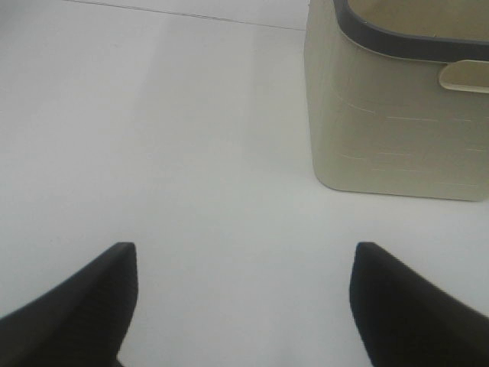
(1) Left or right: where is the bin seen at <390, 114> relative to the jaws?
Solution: That's right.
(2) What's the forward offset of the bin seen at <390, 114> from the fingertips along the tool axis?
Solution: 241 mm more.
